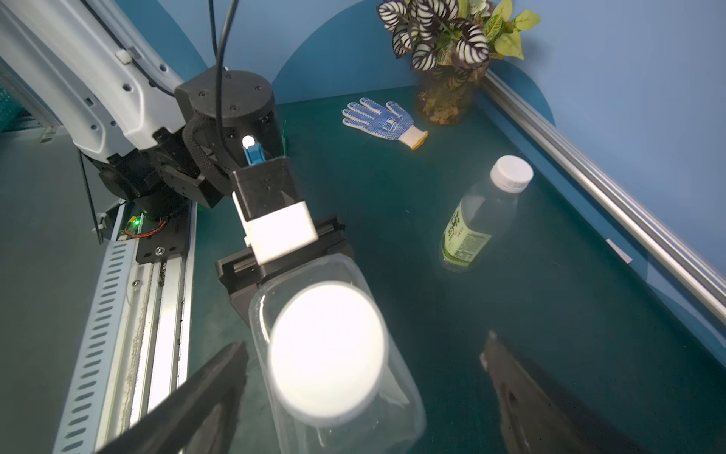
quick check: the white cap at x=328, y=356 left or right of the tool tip Left.
